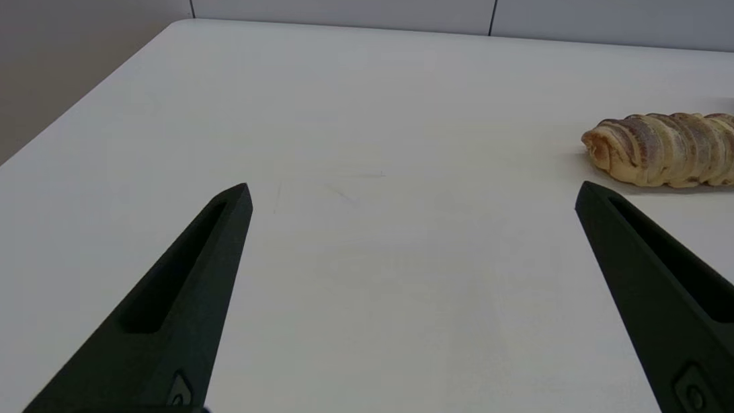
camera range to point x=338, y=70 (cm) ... 48.7
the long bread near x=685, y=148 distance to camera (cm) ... 30.8
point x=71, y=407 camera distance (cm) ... 6.2
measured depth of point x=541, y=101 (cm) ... 44.2
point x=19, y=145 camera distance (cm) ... 75.4
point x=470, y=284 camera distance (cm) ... 25.4
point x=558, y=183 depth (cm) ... 33.3
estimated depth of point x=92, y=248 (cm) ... 27.2
